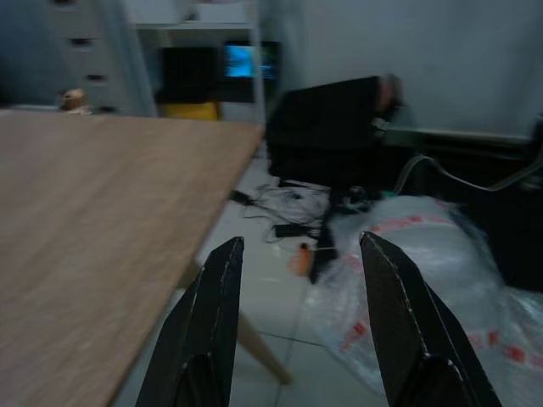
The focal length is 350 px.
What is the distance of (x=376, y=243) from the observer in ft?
0.316

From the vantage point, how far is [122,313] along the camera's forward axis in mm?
301

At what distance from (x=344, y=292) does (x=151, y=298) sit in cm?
80.6

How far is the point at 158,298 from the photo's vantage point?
0.311 metres

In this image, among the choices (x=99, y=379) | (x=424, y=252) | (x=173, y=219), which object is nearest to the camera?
(x=99, y=379)

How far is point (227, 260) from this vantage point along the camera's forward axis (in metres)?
0.092

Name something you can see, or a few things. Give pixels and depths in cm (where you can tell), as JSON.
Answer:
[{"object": "table", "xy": [86, 194], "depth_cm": 42.9}, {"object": "bag", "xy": [423, 255]}]

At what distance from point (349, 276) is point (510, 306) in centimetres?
43.8

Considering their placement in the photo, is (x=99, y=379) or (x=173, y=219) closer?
(x=99, y=379)

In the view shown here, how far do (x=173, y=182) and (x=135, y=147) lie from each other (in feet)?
0.374

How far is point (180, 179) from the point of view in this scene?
433mm

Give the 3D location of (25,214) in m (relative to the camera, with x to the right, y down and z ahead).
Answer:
(-0.295, 0.013, 0.408)

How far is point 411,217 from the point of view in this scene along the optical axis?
928 mm

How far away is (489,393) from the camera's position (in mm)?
63

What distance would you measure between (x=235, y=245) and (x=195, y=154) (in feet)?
1.272

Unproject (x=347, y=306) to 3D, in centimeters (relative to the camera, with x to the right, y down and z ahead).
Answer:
(20.7, 29.8, 99.6)

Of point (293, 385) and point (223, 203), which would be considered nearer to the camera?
point (223, 203)

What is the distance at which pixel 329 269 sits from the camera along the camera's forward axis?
1117 mm
